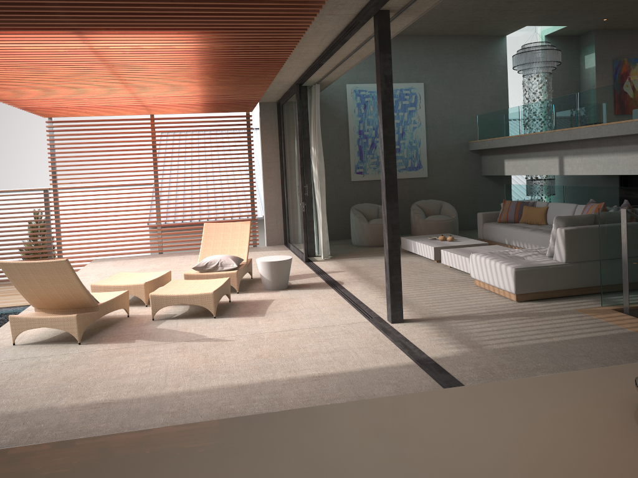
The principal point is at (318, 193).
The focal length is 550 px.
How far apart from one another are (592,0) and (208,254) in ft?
26.5

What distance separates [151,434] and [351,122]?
34.9 ft

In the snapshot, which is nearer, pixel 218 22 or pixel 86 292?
pixel 218 22

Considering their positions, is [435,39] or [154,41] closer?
[154,41]

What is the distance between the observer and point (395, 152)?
5182 mm

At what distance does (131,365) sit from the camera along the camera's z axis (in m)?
4.48

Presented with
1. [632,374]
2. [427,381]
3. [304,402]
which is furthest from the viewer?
[427,381]

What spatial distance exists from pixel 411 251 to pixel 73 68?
5.80 m

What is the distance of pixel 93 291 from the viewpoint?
657 centimetres

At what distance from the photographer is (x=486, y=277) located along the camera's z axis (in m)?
6.28

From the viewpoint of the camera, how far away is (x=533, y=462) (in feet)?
3.49

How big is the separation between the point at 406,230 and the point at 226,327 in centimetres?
714

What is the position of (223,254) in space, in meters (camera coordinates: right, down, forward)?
(-1.34, 0.86, 7.73)

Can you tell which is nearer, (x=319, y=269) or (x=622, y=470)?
(x=622, y=470)

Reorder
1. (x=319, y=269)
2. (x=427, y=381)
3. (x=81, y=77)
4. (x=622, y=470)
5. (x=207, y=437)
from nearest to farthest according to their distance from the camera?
(x=622, y=470) → (x=207, y=437) → (x=427, y=381) → (x=81, y=77) → (x=319, y=269)

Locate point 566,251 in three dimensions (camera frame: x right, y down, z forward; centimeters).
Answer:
(261, 62, 582)

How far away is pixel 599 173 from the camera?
28.3 ft

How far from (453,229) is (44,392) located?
26.4 ft

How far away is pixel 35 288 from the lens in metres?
5.24

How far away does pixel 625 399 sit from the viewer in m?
1.32

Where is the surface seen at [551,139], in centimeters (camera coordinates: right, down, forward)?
(392, -91, 928)

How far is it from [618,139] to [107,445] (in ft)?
28.3

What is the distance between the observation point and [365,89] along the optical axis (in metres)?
11.7
